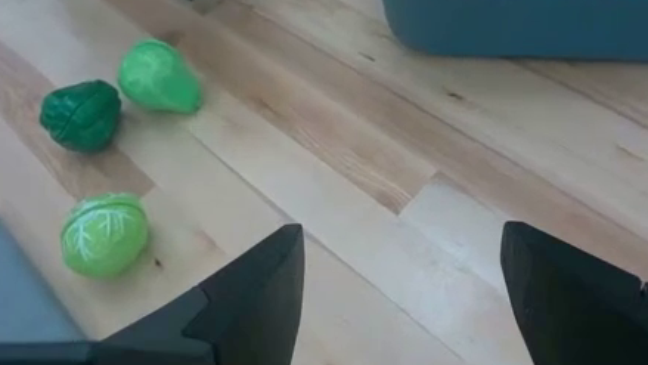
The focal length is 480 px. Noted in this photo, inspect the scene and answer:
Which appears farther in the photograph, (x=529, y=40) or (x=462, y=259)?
(x=529, y=40)

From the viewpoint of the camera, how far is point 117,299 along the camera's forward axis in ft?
1.006

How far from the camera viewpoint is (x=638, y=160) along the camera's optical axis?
295 mm

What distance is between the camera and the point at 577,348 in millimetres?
74

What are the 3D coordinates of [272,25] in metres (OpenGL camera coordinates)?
(-0.044, 0.137, -0.415)

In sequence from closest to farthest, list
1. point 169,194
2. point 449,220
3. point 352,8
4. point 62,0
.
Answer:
1. point 449,220
2. point 169,194
3. point 352,8
4. point 62,0

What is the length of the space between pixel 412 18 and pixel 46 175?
0.956 ft

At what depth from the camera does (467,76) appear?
0.352 m

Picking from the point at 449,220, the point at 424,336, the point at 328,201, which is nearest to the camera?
the point at 424,336

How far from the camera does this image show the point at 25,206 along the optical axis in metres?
0.355

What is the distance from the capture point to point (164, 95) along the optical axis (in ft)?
1.169

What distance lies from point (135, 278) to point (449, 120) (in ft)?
0.765

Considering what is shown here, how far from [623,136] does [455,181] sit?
0.119 metres

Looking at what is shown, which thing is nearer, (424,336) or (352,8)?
(424,336)

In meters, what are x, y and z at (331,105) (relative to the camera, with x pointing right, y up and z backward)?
(0.006, 0.058, -0.359)

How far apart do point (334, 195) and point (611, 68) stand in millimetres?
226

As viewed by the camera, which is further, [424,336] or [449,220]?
[449,220]

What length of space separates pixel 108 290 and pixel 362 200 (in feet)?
0.552

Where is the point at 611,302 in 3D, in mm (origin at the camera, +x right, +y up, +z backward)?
(40, -17, -65)

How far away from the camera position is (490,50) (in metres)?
0.340

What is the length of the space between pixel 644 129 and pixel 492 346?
18.3 centimetres

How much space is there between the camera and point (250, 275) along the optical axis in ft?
0.262

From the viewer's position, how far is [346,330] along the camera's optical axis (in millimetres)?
274
